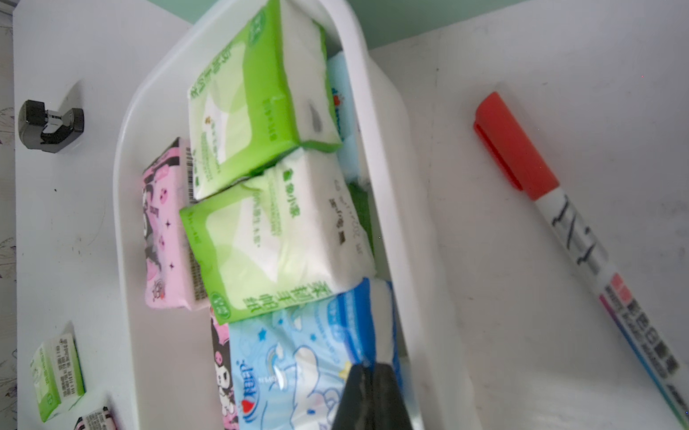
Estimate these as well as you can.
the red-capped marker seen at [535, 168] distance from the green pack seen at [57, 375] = 20 inches
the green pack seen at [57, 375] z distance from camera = 14 inches
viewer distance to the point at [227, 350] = 7 inches
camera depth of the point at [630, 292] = 4 inches
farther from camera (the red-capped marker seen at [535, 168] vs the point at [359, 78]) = the red-capped marker seen at [535, 168]
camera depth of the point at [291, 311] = 4 inches
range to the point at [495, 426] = 5 inches
